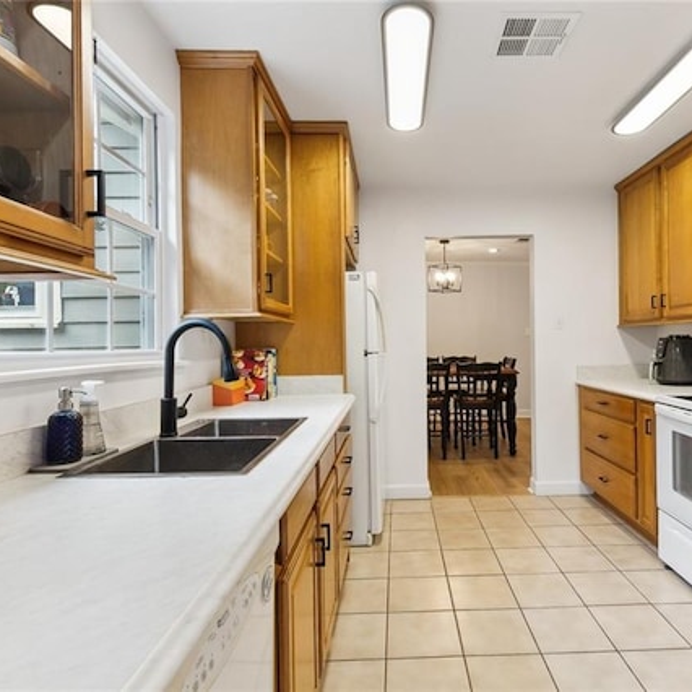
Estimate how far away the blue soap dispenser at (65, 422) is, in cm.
128.3
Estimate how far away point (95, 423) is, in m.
1.390
